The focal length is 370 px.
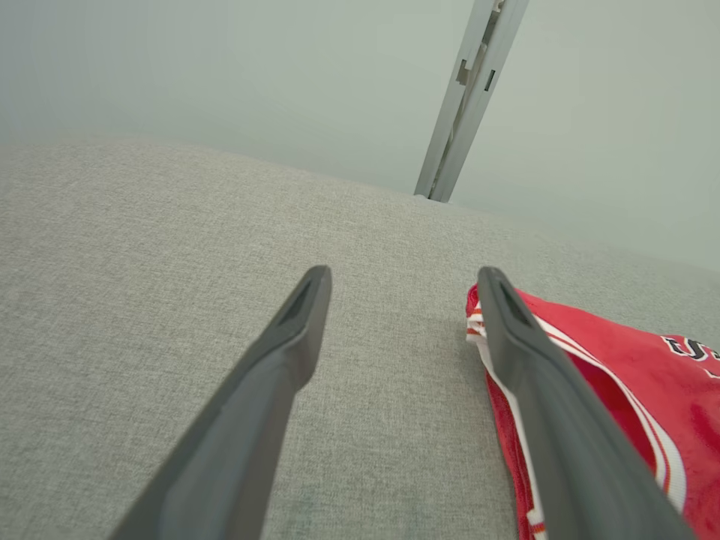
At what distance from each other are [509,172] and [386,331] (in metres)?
0.596

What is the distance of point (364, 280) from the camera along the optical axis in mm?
272

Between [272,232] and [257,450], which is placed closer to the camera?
[257,450]

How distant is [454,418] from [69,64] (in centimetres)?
78.2

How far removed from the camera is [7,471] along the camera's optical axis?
150 millimetres

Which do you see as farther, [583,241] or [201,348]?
[583,241]

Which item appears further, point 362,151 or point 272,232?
point 362,151

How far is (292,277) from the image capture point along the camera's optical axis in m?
0.262

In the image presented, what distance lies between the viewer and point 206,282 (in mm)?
243

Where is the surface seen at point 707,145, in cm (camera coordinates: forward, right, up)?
(65.6, 71.6, 25.8)

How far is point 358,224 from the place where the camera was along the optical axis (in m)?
0.336

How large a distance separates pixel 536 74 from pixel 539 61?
0.021m

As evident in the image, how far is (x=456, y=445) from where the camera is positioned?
0.189m

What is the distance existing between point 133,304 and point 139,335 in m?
0.025

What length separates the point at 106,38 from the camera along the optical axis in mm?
577

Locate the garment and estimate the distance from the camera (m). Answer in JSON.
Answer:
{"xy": [670, 405], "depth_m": 0.180}

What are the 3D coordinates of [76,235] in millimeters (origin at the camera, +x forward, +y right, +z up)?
(256, -191, 23)

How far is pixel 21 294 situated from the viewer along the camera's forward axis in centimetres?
21.2
